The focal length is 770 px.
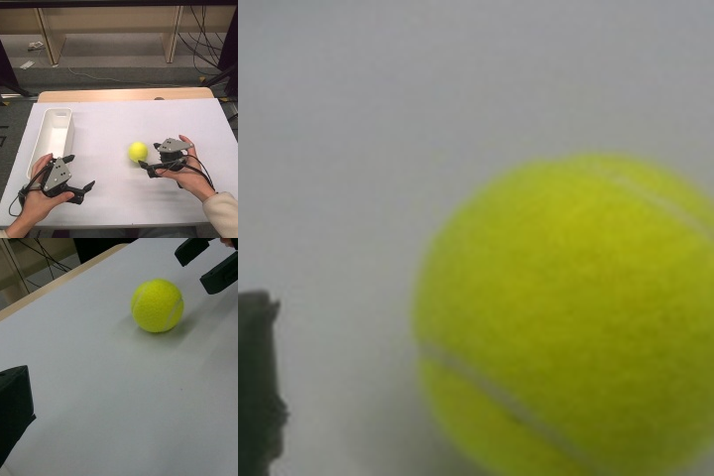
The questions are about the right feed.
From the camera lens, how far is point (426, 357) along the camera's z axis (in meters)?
0.143

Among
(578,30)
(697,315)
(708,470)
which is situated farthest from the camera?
(578,30)

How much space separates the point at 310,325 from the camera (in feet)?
0.647

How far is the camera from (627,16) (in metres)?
0.305

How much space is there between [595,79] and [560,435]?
17.2 cm

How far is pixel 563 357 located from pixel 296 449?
77 mm

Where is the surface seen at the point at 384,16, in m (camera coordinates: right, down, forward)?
(-0.035, -0.085, 0.301)

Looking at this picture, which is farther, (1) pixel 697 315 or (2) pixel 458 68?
(2) pixel 458 68

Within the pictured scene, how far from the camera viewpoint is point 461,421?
0.141 meters

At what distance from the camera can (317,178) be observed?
23.6 cm

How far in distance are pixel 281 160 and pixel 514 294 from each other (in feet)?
0.439

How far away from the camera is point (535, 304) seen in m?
0.128

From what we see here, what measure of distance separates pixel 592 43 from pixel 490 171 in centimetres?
8.3

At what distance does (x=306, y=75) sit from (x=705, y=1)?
16.2 centimetres

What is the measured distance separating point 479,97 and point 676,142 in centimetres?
6.8

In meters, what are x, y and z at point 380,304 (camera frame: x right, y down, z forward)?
(-0.025, 0.018, 0.202)

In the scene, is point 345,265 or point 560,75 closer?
point 345,265

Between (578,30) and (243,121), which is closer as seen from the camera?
(243,121)

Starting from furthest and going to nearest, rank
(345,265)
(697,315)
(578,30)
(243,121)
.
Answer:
1. (578,30)
2. (243,121)
3. (345,265)
4. (697,315)

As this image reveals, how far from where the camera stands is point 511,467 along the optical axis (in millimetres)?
141

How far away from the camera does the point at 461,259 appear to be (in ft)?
0.455

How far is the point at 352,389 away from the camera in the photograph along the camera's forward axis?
18.4cm

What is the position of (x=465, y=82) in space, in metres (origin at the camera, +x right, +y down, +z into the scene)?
(-0.003, -0.054, 0.271)
